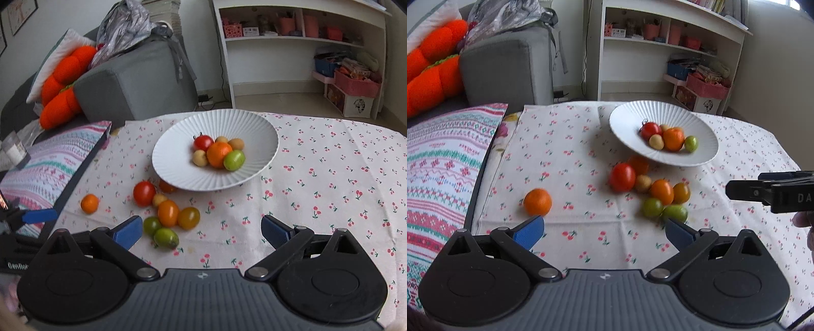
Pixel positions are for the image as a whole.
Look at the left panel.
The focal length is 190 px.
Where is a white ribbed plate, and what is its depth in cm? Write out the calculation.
Position in the image: (178, 153)
Endpoints: (151, 158), (279, 142)
Size in the image = √((279 − 151)² + (158 − 142)²) = 129 px
Physical size ≈ 20.8 cm
Depth = focal length × physical size / size in the image = 190 × 20.8 / 129 = 30.6 cm
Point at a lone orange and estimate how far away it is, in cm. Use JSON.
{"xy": [89, 203], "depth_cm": 29.8}
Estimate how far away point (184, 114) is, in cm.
48.7
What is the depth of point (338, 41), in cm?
71.2
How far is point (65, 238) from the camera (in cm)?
6.8
